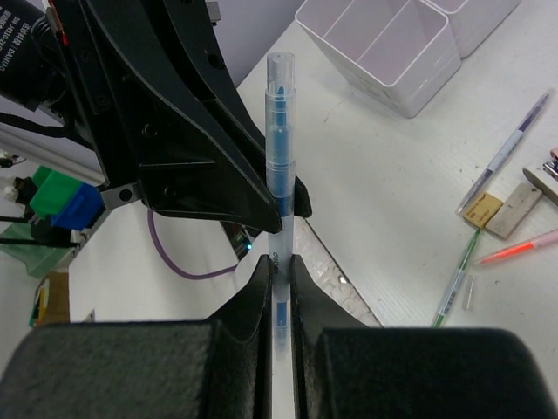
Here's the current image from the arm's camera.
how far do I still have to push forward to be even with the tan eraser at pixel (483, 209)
13.6 cm from the fingertips.
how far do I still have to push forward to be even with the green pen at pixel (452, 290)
7.4 cm from the fingertips.
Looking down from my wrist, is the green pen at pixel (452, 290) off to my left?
Nope.
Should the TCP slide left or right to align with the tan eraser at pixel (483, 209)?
The answer is right.
